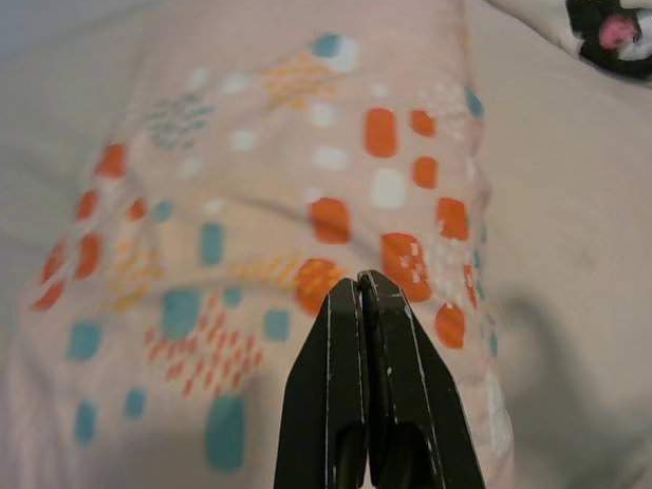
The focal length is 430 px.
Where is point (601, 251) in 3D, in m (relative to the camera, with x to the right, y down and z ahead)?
(0.282, 0.008, 0.436)

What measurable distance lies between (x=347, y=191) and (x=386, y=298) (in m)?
0.207

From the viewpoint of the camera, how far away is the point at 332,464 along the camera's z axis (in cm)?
6.3

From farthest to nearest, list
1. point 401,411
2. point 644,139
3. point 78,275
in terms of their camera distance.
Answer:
point 644,139
point 78,275
point 401,411

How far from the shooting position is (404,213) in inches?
11.21

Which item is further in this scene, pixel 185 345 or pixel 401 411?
pixel 185 345

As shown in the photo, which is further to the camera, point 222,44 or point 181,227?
point 222,44

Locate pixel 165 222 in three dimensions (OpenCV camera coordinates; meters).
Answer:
(-0.111, -0.015, 0.302)

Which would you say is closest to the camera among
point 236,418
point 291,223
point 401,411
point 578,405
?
point 401,411

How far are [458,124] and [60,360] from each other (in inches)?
13.11

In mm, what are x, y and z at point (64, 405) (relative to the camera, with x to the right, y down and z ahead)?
(-167, 103, 278)

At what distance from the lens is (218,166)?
0.310 metres

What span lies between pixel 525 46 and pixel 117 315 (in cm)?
62.6

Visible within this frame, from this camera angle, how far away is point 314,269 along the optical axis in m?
0.271

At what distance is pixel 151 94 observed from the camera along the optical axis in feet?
1.217

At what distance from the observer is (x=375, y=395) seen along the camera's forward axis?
2.94 inches

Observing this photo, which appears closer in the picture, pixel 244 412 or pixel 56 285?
pixel 244 412

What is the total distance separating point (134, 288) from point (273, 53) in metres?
0.211

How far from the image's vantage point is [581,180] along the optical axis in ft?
1.600

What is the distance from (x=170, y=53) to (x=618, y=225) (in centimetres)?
47.8

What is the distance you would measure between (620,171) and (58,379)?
0.583 m

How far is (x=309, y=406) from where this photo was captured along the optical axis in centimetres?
7.1

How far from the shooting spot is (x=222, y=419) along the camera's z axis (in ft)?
0.792
